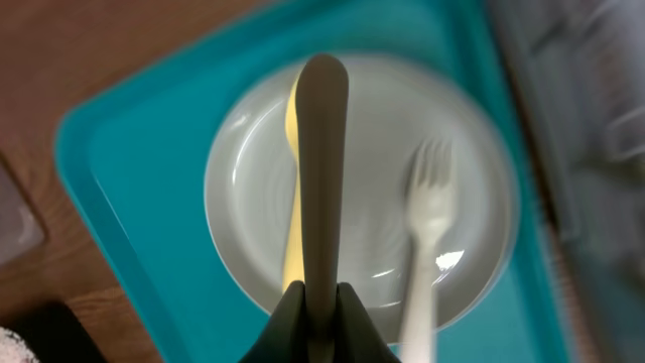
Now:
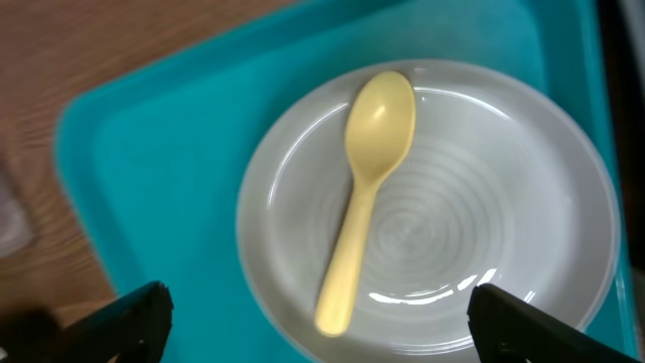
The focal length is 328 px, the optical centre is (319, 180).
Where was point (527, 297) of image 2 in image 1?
[458, 254]
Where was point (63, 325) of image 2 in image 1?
[78, 313]
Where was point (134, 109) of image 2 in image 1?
[116, 118]
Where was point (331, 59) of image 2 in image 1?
[270, 61]
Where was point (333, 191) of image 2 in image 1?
[284, 174]
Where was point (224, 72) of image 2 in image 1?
[185, 79]
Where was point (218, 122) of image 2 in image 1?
[185, 123]
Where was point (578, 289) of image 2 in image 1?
[494, 242]
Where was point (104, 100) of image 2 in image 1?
[89, 112]
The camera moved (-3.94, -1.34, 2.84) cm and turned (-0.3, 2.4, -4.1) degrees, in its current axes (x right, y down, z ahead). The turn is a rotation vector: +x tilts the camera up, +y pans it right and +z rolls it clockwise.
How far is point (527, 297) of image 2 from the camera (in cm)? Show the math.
In image 1: (458, 254)
Lens distortion: small
With the camera's turn undone = (458, 254) rotated by (0.3, -2.4, 4.1) degrees = (436, 260)
Disparity in x = 436 - 527 = -91 px
Pixels from centre = 436 - 319 = 117 px
Depth = (focal length * move right - pixels from centre * move ahead) / disparity = (328 * (-3.94) - 117 * 2.84) / (-91) = (-1292.32 - 332.28) / (-91) = -1624.6 / (-91) = 17.9 cm
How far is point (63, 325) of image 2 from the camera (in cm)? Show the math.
In image 1: (78, 313)
Lens distortion: small
With the camera's turn undone = (78, 313) rotated by (0.3, -2.4, 4.1) degrees = (47, 297)
Disparity in y = 297 - 325 = -28 px
Pixels from centre = 297 - 180 = 117 px
Depth = (focal length * move down - pixels from centre * move ahead) / disparity = (328 * (-1.34) - 117 * 2.84) / (-28) = (-439.52 - 332.28) / (-28) = -771.8 / (-28) = 27.6 cm
